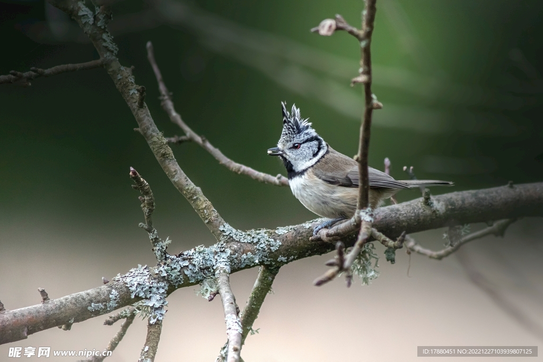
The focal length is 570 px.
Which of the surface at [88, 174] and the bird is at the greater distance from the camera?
the surface at [88, 174]
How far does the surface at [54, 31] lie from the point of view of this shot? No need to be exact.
roughly 0.36 meters
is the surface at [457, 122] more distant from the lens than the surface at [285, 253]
yes
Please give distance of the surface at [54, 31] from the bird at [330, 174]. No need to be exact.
roughly 0.19 meters
